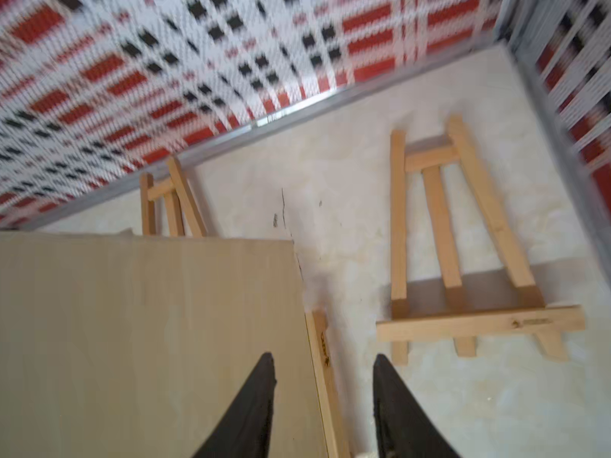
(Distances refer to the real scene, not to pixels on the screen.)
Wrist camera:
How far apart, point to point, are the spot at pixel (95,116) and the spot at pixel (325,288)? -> The estimated distance from the spot at pixel (325,288) to the spot at pixel (95,116) is 47.3 centimetres.
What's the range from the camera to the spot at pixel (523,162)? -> The spot at pixel (523,162) is at a depth of 30.4 centimetres.
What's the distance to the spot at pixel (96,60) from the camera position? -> The distance from the camera to the spot at pixel (96,60) is 36.3 centimetres.
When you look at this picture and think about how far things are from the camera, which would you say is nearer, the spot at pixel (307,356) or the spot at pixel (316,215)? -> Comparing the spot at pixel (307,356) with the spot at pixel (316,215), the nearer to the camera is the spot at pixel (307,356).
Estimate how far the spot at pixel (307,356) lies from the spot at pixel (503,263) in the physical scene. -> The direct distance between the spot at pixel (503,263) and the spot at pixel (307,356) works out to 24.6 centimetres.
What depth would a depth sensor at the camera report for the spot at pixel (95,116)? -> Relative to the camera, the spot at pixel (95,116) sits at a depth of 45.3 centimetres.
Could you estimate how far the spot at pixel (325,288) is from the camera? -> The estimated depth of the spot at pixel (325,288) from the camera is 36.9 centimetres.
